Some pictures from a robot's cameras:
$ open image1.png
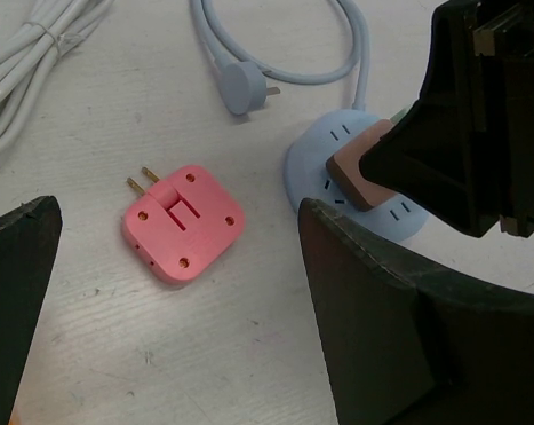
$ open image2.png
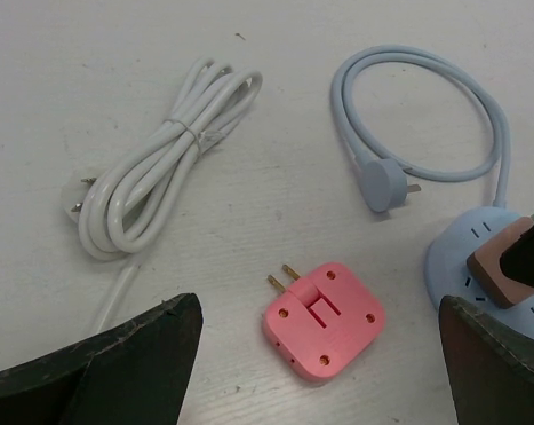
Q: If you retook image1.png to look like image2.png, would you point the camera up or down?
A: up
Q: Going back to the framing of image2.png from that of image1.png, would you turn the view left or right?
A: left
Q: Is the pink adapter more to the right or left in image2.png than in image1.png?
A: right
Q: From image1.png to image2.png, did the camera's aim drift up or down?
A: up
